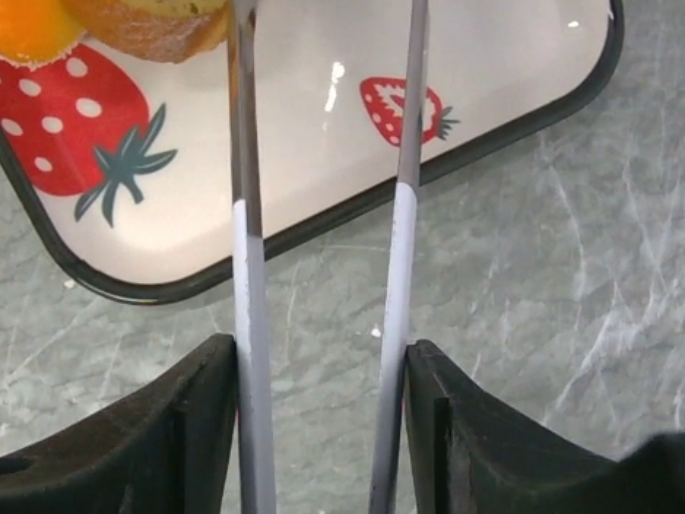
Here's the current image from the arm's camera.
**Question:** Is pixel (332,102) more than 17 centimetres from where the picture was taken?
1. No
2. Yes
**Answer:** 2.

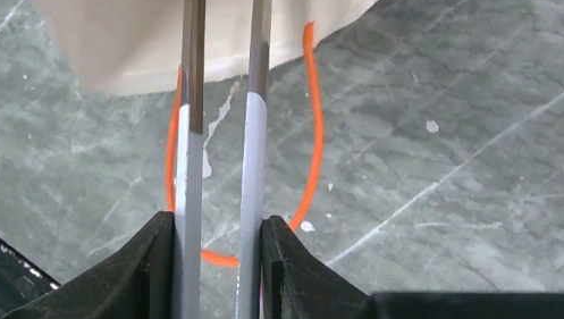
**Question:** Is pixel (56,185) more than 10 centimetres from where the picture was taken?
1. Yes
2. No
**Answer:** 1.

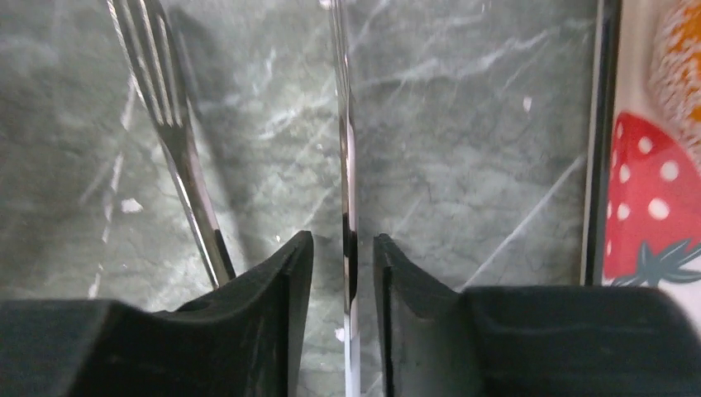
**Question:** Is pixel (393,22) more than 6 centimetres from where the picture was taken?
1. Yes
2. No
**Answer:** 1.

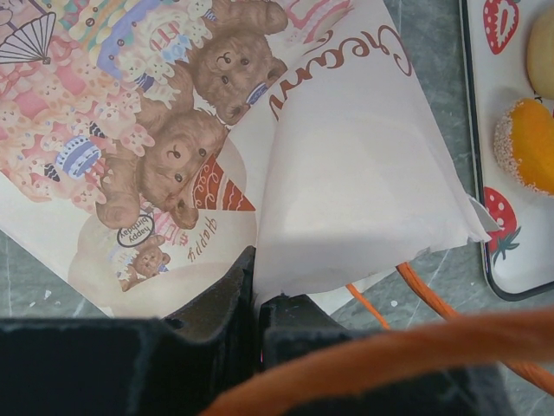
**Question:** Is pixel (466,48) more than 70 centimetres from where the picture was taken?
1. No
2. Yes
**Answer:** 1.

